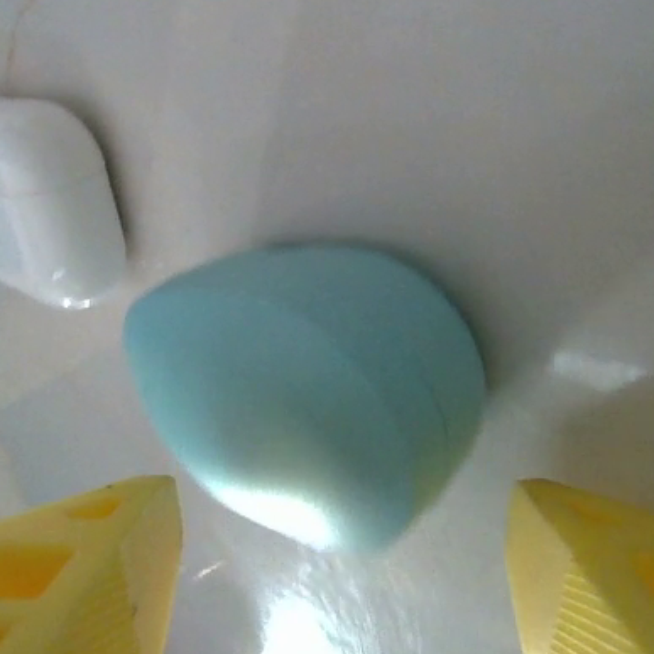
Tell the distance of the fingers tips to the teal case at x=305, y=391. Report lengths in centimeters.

2.6

